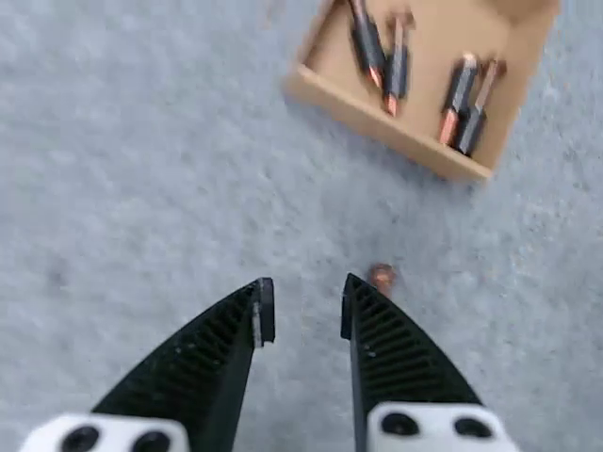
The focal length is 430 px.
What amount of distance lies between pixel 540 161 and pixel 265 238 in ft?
0.726

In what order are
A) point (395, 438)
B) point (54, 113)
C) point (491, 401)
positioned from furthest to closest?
point (491, 401) > point (54, 113) > point (395, 438)

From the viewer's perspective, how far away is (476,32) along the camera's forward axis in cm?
30.3

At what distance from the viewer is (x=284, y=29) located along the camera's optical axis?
0.285 meters

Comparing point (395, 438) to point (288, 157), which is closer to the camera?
point (395, 438)

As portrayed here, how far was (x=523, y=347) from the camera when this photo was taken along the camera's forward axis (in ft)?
1.082

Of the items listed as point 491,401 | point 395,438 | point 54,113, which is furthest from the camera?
point 491,401

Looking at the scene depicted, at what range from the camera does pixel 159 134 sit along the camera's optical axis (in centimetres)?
26.5

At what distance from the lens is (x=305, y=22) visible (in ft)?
0.942

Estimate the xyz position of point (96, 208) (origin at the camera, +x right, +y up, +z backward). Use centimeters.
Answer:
(-11.4, 0.8, -25.4)

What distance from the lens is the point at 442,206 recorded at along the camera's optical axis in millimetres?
315

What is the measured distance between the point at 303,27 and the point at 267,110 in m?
0.061

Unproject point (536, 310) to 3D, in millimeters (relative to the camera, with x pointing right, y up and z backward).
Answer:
(190, -68, -331)

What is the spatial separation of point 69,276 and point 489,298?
0.290m

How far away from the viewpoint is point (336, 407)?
0.295 meters

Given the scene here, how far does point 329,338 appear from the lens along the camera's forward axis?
0.293 meters

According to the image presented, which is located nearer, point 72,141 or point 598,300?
point 72,141

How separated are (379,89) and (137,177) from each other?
0.167 meters

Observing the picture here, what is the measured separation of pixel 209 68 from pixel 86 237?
12.9cm

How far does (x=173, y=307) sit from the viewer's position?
26.7 centimetres

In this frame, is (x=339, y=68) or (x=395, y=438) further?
(x=339, y=68)

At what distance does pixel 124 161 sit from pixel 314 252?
0.439 ft

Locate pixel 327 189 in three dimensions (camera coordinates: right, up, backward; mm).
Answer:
(26, 22, -295)
